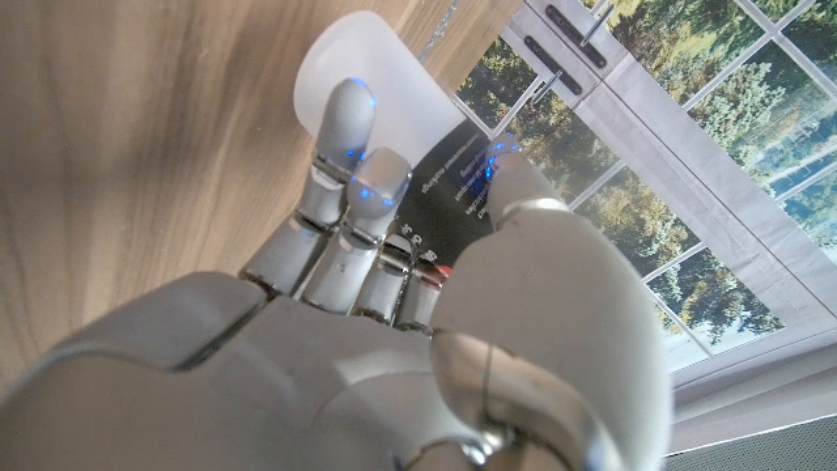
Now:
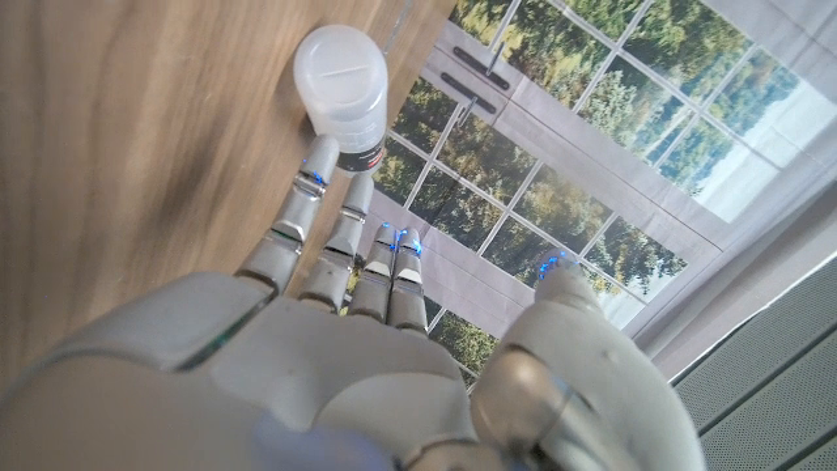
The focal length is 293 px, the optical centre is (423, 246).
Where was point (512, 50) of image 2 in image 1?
[621, 17]
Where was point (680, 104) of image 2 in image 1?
out of view
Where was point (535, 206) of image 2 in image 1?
[602, 212]
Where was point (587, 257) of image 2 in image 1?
[651, 284]
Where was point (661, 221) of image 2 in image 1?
[763, 267]
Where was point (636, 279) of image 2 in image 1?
[706, 324]
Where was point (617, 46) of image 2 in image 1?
[776, 28]
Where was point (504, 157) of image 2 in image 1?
[578, 149]
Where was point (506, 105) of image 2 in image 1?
[596, 87]
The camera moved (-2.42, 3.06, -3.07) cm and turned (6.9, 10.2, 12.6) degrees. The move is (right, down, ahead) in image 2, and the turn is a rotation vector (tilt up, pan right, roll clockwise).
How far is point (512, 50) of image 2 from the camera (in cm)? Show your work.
Same point in image 1: (621, 17)
Lens distortion: small, but non-square pixels can throw off triangulation
Depth by eye ≈ 54.8 cm
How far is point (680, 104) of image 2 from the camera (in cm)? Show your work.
Same point in image 1: out of view, so can't triangulate
Depth by eye ≈ 54.8 cm
